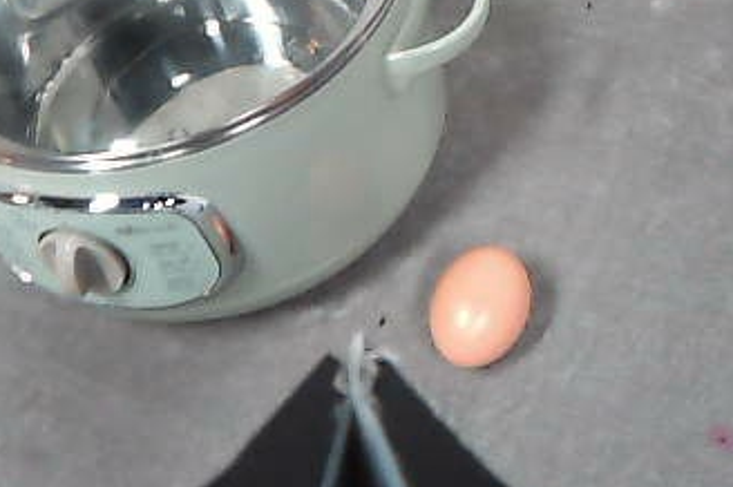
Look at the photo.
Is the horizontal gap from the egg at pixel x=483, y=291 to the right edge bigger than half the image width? No.
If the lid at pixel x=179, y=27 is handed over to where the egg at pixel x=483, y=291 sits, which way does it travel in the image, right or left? Right.
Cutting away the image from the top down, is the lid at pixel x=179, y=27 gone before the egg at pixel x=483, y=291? Yes.
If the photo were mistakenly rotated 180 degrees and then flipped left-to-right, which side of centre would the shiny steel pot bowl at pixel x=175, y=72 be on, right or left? Left.
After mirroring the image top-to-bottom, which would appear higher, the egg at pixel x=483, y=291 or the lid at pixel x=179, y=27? The egg.
